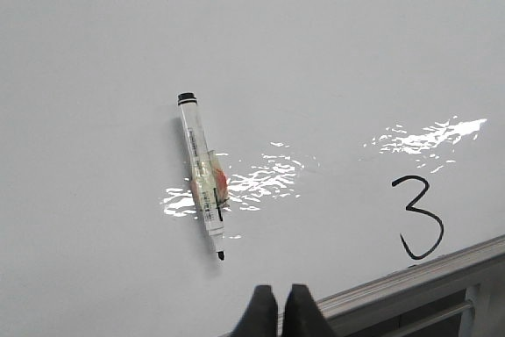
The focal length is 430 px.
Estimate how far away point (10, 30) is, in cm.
33.3
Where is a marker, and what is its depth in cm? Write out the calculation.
Location: (207, 192)
Edges: (194, 95), (220, 259)
Size in the image = sqrt((220 - 194)^2 + (259 - 95)^2) = 166 px
Actual size: about 13.3 cm
Depth = focal length * actual size / size in the image = 430 * 13.3 / 166 = 34.5 cm
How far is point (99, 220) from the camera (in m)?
0.34
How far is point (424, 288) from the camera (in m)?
0.43
